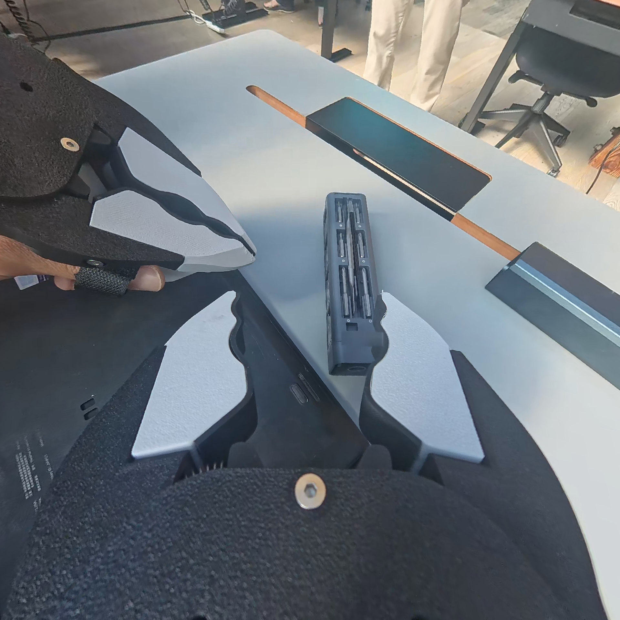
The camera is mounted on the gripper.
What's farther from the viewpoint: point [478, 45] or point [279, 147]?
Point [478, 45]
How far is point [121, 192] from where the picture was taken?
0.124 m
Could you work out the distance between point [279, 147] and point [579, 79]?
1.751 m
